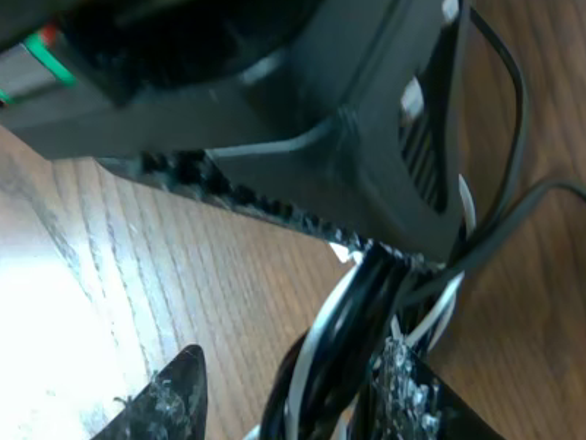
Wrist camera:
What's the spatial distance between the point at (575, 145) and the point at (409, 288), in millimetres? 150 mm
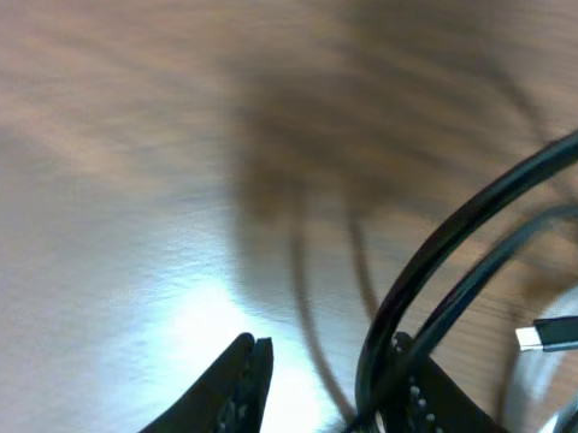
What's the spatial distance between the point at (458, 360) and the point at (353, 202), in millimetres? 71 mm
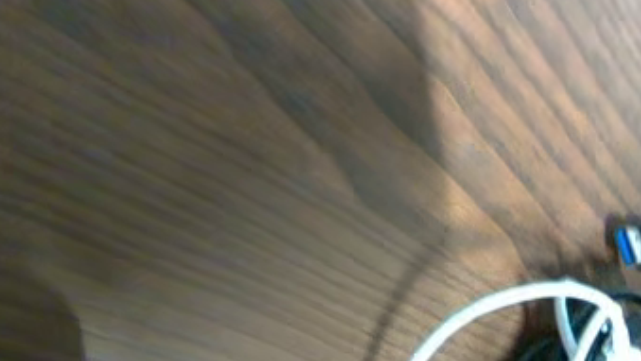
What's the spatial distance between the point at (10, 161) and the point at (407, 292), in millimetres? 92 mm
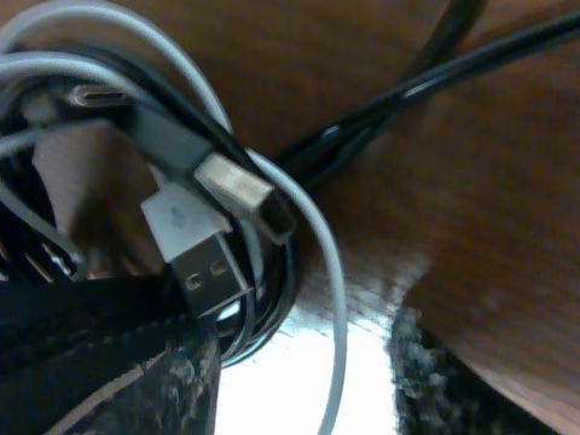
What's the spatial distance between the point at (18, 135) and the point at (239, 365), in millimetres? 86 mm
